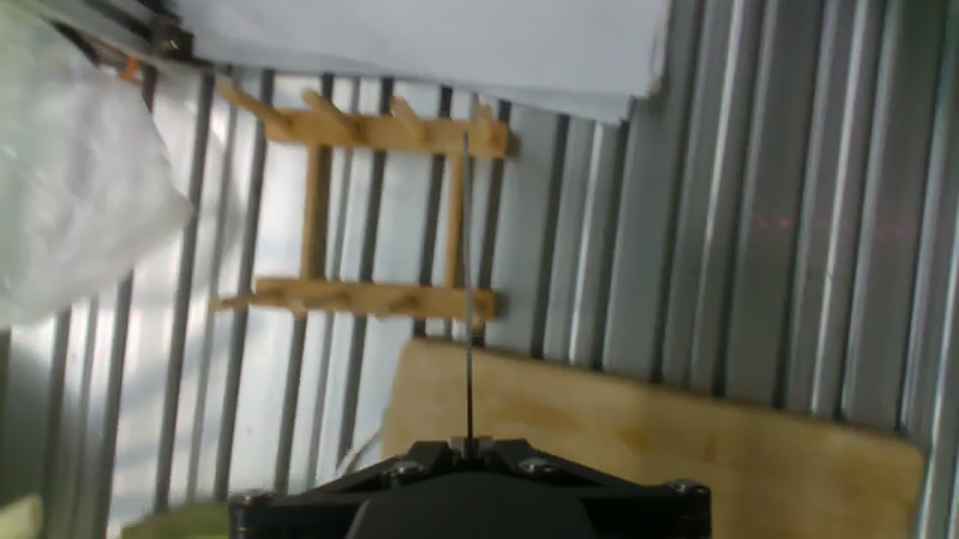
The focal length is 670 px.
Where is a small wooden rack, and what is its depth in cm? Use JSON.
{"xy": [318, 126], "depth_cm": 40.0}
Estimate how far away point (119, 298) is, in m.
0.428
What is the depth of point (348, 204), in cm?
41.1
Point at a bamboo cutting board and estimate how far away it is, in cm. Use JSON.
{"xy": [806, 478], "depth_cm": 34.2}
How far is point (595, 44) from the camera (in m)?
0.385
